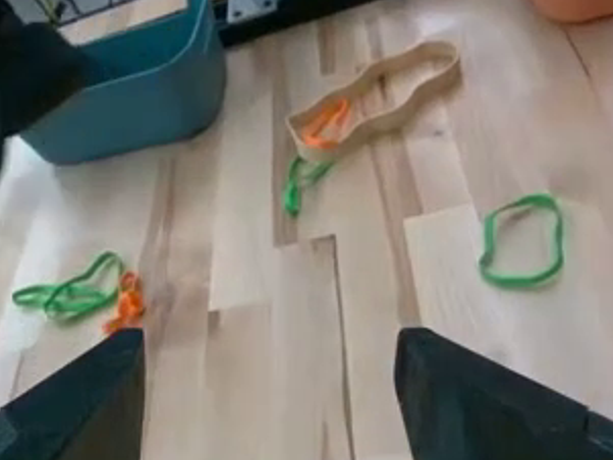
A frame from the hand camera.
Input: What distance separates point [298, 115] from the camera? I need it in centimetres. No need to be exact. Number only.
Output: 52
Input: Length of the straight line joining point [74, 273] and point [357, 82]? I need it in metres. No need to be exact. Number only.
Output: 0.27
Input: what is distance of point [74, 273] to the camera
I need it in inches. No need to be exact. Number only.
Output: 19
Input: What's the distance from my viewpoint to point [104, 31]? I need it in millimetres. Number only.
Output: 765
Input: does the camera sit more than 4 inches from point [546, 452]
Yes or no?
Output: No.
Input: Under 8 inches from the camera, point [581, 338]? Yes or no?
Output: No.
